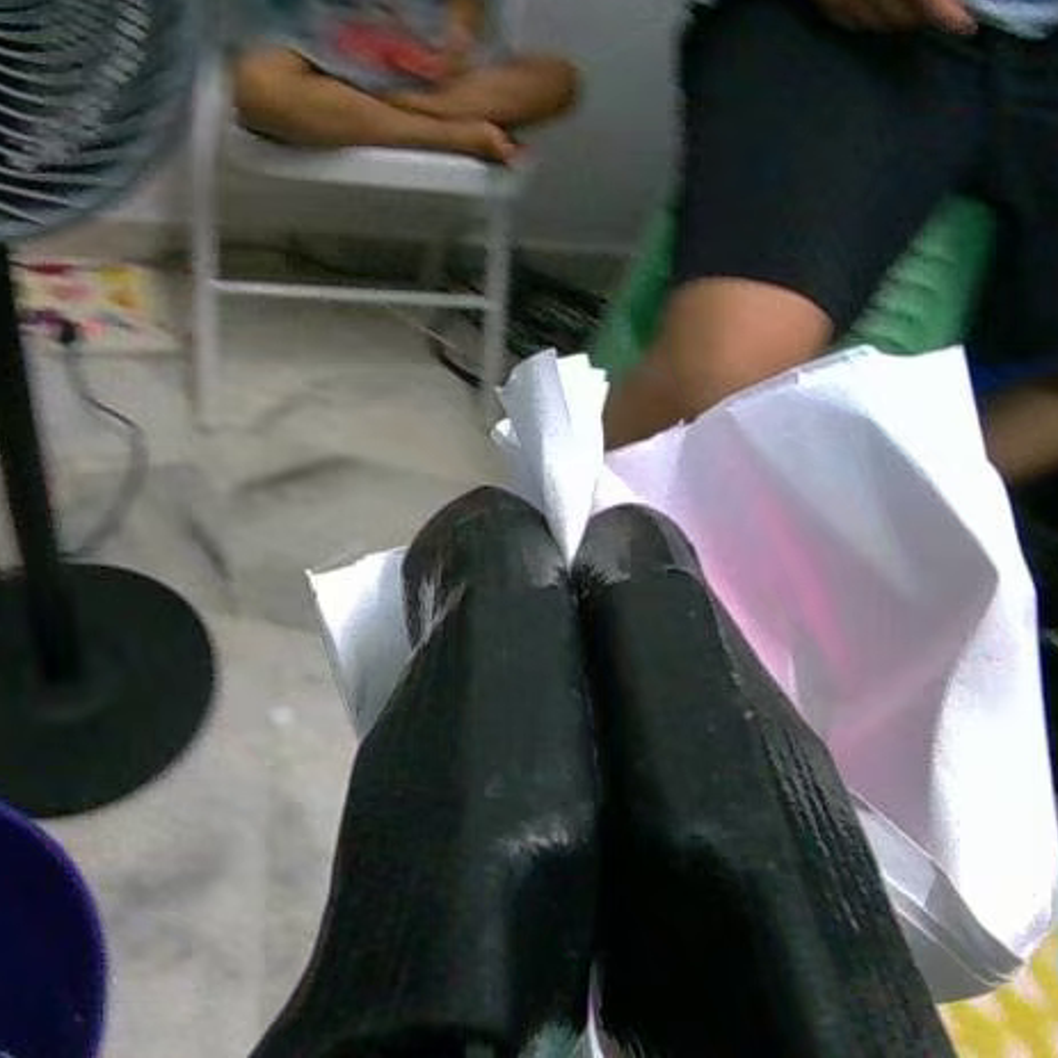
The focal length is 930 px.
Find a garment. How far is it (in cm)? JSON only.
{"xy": [375, 23], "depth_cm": 105.0}
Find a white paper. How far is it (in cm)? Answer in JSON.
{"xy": [837, 497], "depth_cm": 10.7}
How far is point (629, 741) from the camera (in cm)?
6.1
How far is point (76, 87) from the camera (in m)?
0.452
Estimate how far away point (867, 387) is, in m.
0.108
